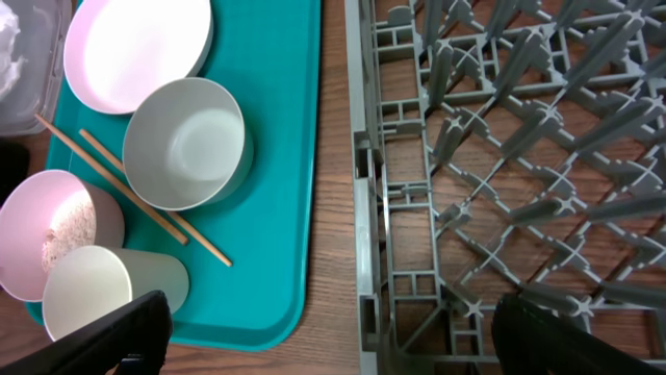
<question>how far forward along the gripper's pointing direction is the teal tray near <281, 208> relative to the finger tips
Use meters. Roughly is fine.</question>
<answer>About 0.20 m along the axis.</answer>
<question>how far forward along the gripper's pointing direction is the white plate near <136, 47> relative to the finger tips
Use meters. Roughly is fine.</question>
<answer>About 0.34 m along the axis.</answer>
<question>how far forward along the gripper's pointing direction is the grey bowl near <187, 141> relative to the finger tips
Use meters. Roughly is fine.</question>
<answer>About 0.25 m along the axis.</answer>
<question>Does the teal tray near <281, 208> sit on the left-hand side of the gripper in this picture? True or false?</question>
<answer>true</answer>
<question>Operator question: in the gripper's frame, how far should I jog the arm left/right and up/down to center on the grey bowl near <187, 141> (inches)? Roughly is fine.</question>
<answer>To line the gripper up with the grey bowl near <187, 141> in its own frame, it should move 6 in left and 1 in down.</answer>
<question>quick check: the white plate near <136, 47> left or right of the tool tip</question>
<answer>Left.</answer>
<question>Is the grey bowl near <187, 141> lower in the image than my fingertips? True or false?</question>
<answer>False.</answer>
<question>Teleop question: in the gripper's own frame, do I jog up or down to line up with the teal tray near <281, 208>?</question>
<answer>For pointing at the teal tray near <281, 208>, the required vertical shift in the tool frame is down.</answer>
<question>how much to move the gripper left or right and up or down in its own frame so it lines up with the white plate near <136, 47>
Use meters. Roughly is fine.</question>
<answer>In gripper coordinates, pointing the fingers straight at the white plate near <136, 47> calls for a shift of 0.22 m left and 0.06 m up.</answer>
